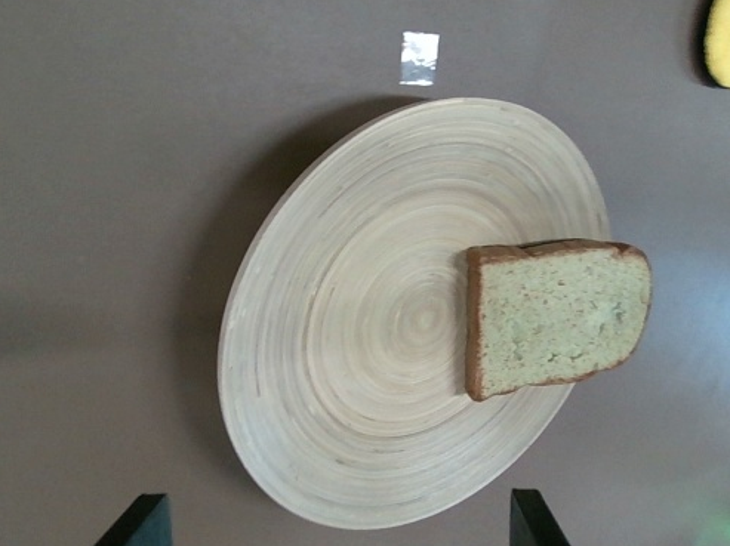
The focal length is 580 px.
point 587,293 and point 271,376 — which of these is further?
point 587,293

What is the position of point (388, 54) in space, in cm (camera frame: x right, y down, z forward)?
(1.4, -12.8, 33.8)

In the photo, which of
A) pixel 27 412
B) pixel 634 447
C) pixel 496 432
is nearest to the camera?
pixel 27 412

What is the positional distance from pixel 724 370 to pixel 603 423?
0.21 m

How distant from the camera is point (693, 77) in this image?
1.559 feet

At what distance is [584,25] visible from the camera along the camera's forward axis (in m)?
0.40

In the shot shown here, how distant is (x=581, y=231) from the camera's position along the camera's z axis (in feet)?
1.37

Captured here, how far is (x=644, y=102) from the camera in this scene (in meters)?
0.46

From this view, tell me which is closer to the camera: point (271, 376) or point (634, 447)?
point (271, 376)

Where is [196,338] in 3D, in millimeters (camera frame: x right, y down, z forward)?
(-98, 38, 336)

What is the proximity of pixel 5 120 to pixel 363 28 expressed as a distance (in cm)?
18.6

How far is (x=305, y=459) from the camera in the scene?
36.8 cm

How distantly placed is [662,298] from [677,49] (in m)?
0.23

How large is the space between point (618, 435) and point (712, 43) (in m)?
0.38

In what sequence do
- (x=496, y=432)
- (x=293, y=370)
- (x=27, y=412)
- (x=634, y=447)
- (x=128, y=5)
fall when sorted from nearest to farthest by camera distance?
(x=128, y=5) < (x=27, y=412) < (x=293, y=370) < (x=496, y=432) < (x=634, y=447)

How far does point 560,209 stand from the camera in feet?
1.33

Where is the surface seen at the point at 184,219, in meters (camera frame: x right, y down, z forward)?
(-0.097, -0.028, 0.310)

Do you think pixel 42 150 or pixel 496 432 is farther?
pixel 496 432

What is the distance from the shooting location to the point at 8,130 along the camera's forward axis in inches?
10.20

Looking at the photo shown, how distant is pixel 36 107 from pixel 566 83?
1.099 ft

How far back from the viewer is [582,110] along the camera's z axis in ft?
1.40

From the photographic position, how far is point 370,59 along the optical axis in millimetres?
335

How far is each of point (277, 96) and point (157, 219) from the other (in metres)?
0.09
